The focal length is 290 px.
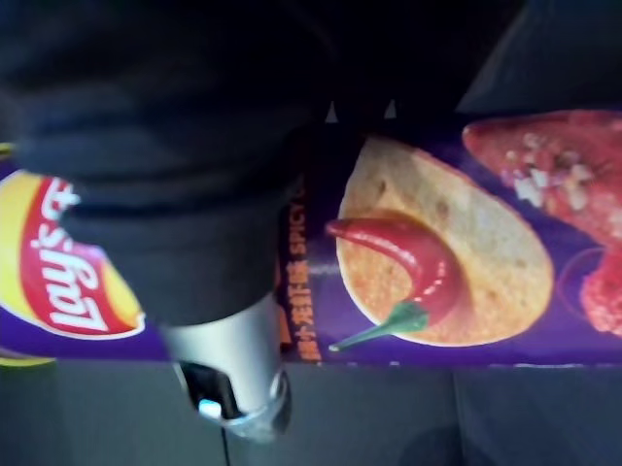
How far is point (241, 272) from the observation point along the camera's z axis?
2.37 inches

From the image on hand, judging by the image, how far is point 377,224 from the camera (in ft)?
0.237

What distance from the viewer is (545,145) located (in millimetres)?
68

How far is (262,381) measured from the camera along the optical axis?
0.072 metres

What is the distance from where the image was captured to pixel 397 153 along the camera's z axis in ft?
0.241

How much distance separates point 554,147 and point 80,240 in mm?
104

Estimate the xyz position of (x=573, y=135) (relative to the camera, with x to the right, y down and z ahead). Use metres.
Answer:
(0.063, -0.025, 0.069)

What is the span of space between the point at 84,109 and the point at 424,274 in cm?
7.3

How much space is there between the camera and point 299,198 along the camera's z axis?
0.075 metres

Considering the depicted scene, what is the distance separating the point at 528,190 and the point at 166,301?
8.3cm

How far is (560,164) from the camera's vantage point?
67 millimetres

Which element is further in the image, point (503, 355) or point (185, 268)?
point (503, 355)

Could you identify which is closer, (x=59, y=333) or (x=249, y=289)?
(x=249, y=289)

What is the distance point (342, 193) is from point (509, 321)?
5.3 cm

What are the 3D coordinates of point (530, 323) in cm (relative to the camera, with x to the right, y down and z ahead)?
(5.6, 2.0, 7.3)

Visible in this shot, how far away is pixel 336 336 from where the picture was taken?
0.081 metres

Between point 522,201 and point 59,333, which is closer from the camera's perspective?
point 522,201

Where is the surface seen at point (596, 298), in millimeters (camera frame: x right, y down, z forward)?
(67, 13, 67)

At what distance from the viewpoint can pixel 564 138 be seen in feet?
0.224

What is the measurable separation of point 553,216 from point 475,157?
2.1 cm

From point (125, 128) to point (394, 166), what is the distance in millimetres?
57
